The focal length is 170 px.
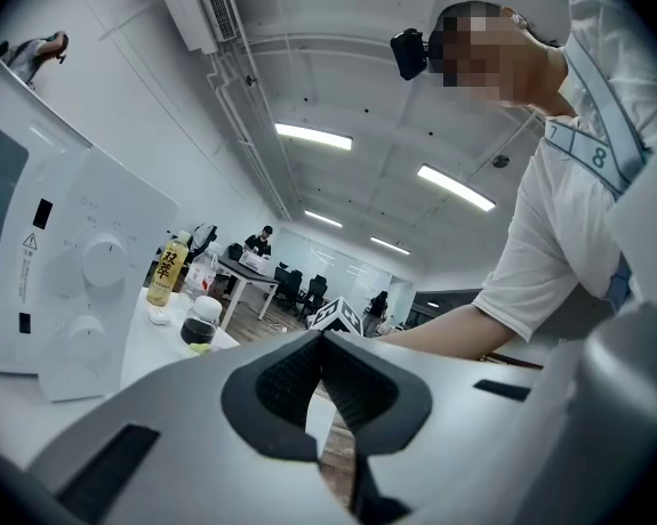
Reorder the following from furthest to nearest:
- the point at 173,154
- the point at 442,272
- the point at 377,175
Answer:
the point at 442,272 → the point at 377,175 → the point at 173,154

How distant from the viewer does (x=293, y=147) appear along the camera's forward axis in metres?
3.68

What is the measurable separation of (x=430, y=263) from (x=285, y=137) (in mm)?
5954

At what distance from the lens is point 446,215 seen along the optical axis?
3804mm

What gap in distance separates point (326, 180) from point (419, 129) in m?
2.94

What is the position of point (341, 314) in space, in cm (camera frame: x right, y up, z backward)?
(1.9, -7.9, -25.8)

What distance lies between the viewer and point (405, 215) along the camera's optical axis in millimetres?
4676

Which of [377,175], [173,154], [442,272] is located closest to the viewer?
[173,154]

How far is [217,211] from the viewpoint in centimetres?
333.9

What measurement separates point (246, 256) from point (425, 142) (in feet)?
11.52

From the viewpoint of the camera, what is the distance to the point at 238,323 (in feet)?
7.84

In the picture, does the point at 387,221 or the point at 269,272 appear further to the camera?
the point at 387,221

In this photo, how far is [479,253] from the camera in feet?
11.57

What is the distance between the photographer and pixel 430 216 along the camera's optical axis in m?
4.16

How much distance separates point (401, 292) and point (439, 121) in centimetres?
506.1

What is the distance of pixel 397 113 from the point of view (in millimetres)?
2001

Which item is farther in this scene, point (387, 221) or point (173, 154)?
point (387, 221)

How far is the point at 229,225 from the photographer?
12.769 ft

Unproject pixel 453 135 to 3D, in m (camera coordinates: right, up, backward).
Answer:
(1.919, 1.888, -1.908)

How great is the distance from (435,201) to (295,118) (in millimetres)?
3573

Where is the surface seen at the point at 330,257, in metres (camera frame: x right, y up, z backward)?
(0.079, 0.175, -5.860)

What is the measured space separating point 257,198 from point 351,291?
13.632 feet

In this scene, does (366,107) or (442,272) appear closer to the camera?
(366,107)
